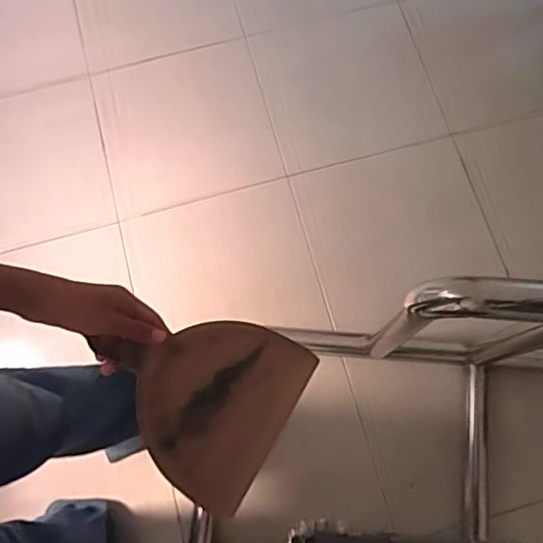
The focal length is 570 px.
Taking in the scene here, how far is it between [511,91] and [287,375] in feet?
4.15

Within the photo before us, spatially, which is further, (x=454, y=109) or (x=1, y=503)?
(x=454, y=109)

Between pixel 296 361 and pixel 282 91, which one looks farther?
pixel 282 91

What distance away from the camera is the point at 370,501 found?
1127mm

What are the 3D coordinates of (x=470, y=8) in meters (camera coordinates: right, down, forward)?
(0.501, -0.662, 1.408)

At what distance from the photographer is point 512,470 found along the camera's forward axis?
1.13 metres

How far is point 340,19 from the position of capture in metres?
1.39

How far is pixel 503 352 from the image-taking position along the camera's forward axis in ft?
3.25

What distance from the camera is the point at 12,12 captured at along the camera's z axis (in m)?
1.54

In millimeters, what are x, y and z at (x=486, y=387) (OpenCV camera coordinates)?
(438, 237, 1161)

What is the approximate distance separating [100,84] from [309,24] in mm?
536

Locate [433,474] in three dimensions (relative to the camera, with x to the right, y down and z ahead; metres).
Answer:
(0.318, 0.399, 1.127)

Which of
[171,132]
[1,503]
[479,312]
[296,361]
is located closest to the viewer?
[296,361]

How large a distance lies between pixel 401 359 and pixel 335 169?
44.8 cm

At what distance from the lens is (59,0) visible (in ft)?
5.07

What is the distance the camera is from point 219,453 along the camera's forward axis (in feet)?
1.70

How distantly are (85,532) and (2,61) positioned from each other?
3.995 feet

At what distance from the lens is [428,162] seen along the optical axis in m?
1.29

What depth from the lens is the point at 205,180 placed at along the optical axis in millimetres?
1459

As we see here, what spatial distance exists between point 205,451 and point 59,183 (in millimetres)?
1143

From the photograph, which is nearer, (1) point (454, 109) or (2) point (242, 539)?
(2) point (242, 539)

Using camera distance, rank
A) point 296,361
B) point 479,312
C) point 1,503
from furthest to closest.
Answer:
point 1,503
point 479,312
point 296,361

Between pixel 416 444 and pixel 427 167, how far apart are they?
60.8cm
